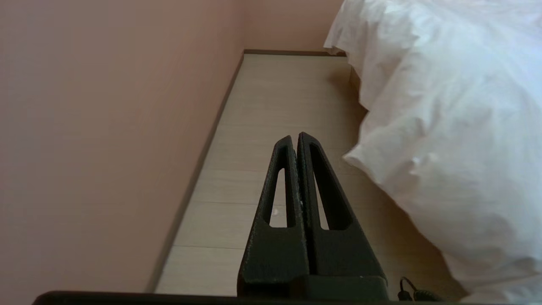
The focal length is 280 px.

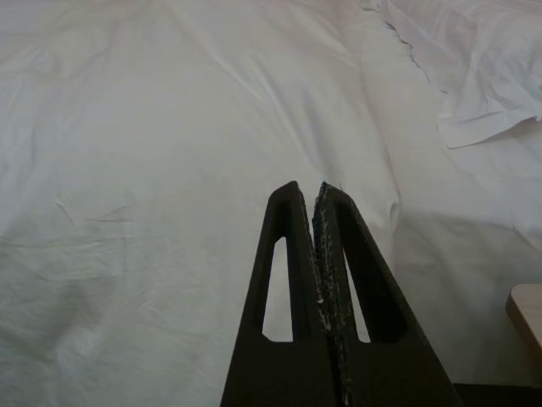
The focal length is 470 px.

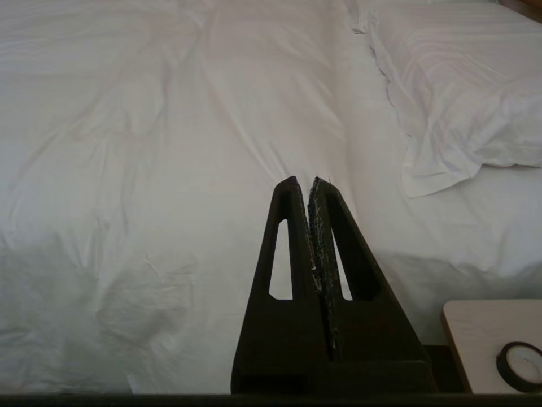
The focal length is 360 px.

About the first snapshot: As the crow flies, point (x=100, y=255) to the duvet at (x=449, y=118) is 28.5 in.
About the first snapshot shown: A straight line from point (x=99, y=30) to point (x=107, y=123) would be 6.9 in long.
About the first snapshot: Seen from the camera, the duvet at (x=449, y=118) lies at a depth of 20.4 in.
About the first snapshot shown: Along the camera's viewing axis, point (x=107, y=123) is 21.6 in out.
